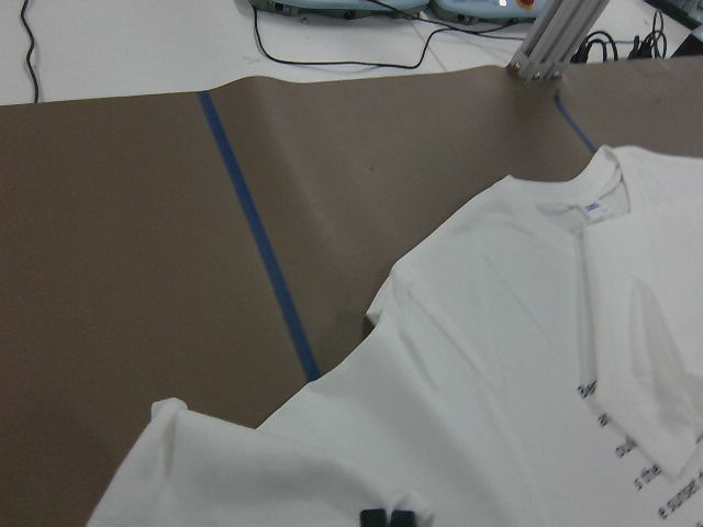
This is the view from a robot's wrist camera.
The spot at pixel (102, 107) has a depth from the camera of 41.4 cm.
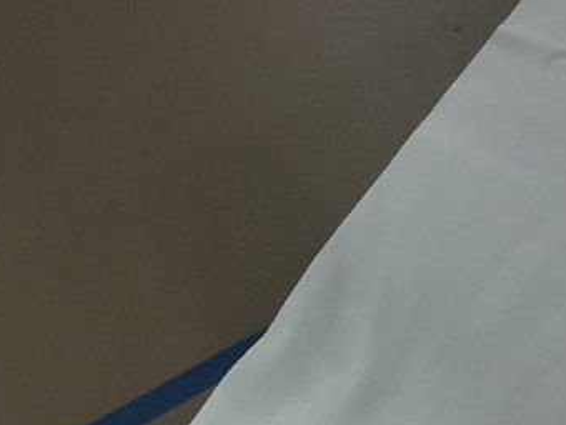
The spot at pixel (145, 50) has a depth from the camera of 33.7 cm.
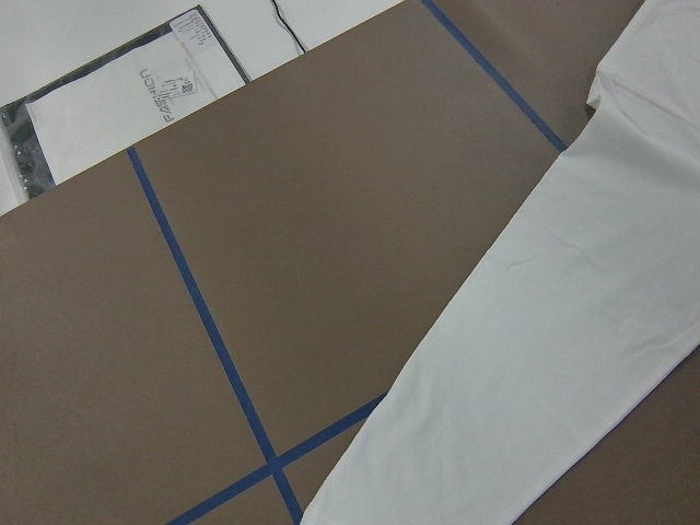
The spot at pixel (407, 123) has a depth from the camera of 56.2 cm.
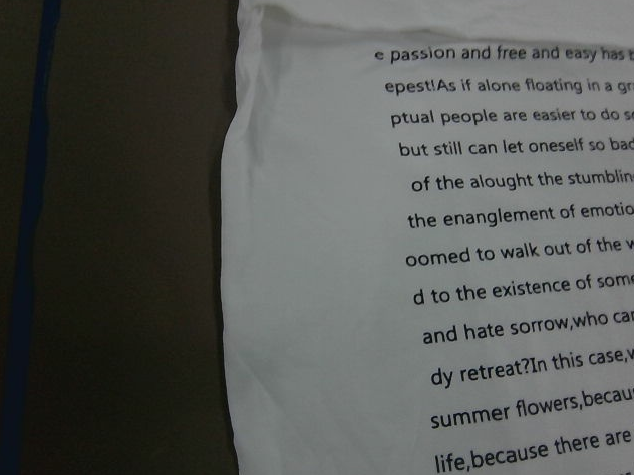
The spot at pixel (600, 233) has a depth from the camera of 28.6 cm.
